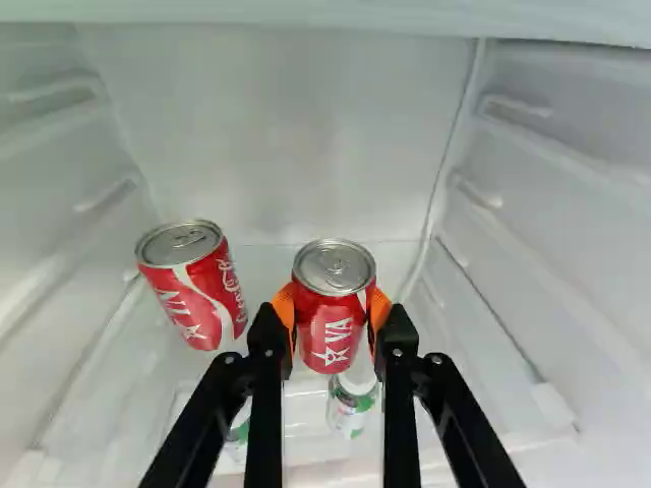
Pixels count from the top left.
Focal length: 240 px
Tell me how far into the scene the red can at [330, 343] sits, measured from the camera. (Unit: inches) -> 7.0 inches
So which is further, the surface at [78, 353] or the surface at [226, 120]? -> the surface at [226, 120]
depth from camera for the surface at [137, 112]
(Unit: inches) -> 9.9 inches
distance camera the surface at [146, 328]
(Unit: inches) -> 10.9 inches
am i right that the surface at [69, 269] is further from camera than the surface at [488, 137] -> no
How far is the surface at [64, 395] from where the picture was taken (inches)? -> 6.9 inches
